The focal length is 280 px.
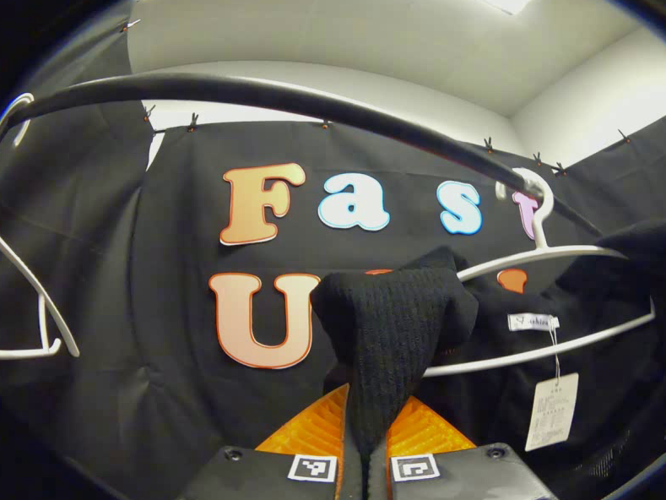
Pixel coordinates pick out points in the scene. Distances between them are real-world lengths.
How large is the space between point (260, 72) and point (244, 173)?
5.223 ft

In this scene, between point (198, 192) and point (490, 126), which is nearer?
point (198, 192)

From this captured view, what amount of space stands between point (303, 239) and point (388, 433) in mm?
752

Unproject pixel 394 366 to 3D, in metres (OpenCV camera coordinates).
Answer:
(0.026, 0.058, 0.106)

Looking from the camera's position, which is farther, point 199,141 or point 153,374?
point 199,141

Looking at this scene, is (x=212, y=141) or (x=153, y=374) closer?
(x=153, y=374)

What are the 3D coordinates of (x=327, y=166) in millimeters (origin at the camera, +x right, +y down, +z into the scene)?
(-27, -338, 926)

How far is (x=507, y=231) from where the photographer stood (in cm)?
90.1

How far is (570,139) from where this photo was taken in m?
1.42

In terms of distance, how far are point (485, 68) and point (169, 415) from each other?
317.1 centimetres

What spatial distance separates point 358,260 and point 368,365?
0.70m

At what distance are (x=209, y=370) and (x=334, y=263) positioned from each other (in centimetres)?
56.1

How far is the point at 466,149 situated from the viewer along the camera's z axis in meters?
0.17

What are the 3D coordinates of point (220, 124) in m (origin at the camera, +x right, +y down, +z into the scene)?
(-0.493, -0.600, 0.965)

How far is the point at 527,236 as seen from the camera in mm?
907

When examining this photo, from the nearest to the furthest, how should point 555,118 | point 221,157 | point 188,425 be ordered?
1. point 188,425
2. point 221,157
3. point 555,118

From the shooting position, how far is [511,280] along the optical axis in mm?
810

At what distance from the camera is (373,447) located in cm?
7.3

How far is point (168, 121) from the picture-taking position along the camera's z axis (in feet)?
3.15

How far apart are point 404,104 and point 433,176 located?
1331 millimetres

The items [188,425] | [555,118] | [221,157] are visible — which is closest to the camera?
[188,425]

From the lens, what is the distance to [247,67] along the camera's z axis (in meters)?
1.69

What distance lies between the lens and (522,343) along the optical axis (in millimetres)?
172
